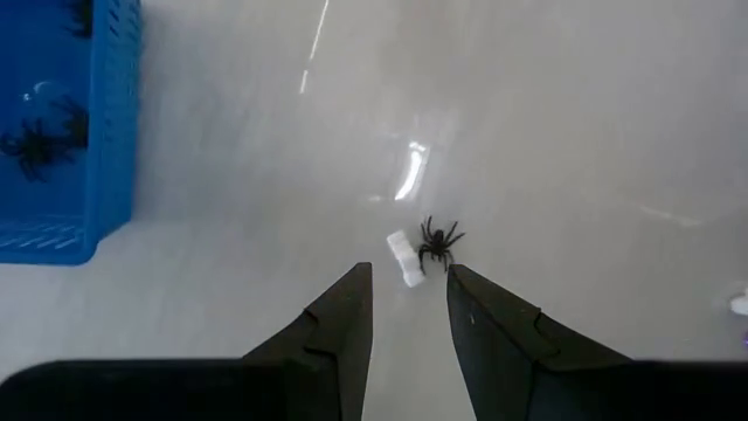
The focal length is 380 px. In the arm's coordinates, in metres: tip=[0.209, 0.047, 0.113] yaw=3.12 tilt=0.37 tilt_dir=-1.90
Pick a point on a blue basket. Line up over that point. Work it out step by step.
Blue basket: pixel (68, 70)
Spot straight below the gripper: (371, 246)
Error right in the picture: about -0.164 m
Error up in the picture: about 0.097 m
Picture right, in the arm's axes = (cos(yaw), sin(yaw)) = (cos(3.12), sin(3.12)) = (-1.000, 0.022)
Picture up, in the arm's axes = (-sin(yaw), cos(yaw)) = (-0.022, -1.000)
Move = error right * picture right + error up * picture up = -0.164 * (-1.000, 0.022) + 0.097 * (-0.022, -1.000) = (0.162, -0.101) m
Target = tip + move = (0.209, 0.047) + (0.162, -0.101) = (0.371, -0.054) m
Length of the move = sqrt(0.162^2 + (-0.101)^2) = 0.191 m
Lined up before the move (within 0.02 m)? 0.191 >= 0.02, so no
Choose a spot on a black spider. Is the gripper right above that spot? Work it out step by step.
Black spider: pixel (82, 16)
Spot straight below the gripper: (371, 246)
Error right in the picture: about -0.156 m
Error up in the picture: about 0.126 m
Picture right, in the arm's axes = (cos(yaw), sin(yaw)) = (cos(3.12), sin(3.12)) = (-1.000, 0.022)
Picture up, in the arm's axes = (-sin(yaw), cos(yaw)) = (-0.022, -1.000)
Move = error right * picture right + error up * picture up = -0.156 * (-1.000, 0.022) + 0.126 * (-0.022, -1.000) = (0.153, -0.129) m
Target = tip + move = (0.209, 0.047) + (0.153, -0.129) = (0.362, -0.082) m
Length of the move = sqrt(0.153^2 + (-0.129)^2) = 0.200 m
Lined up (within 0.02 m)? 0.200 >= 0.02, so no
